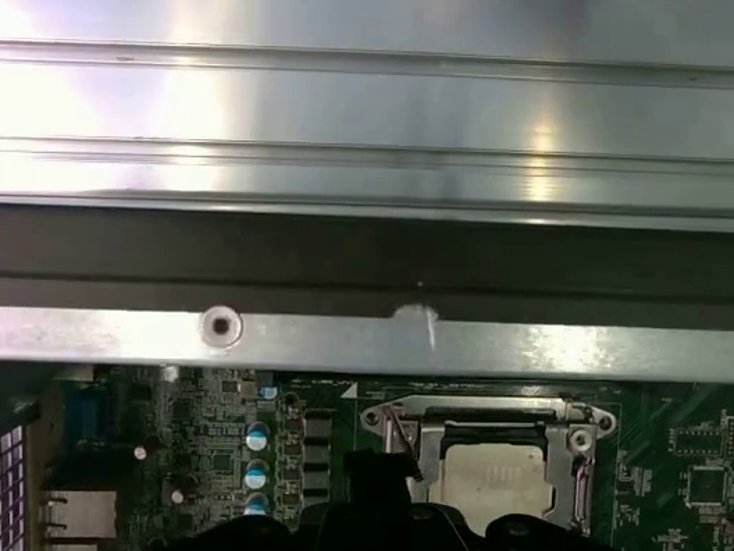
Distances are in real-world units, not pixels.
The segment joining point (93, 523) and point (342, 429) has a length of 9.5 cm.
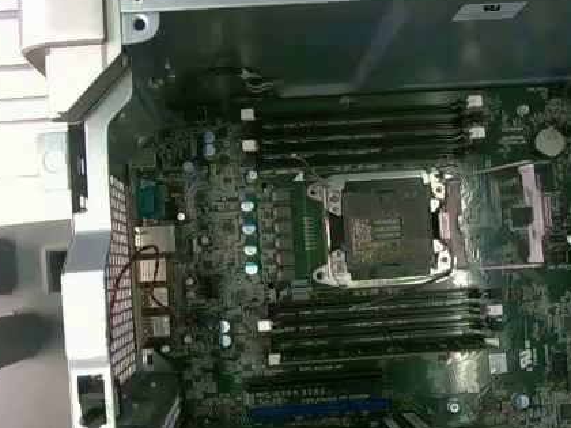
The segment joining point (415, 25) and point (524, 375) has a length of 24.0 cm.
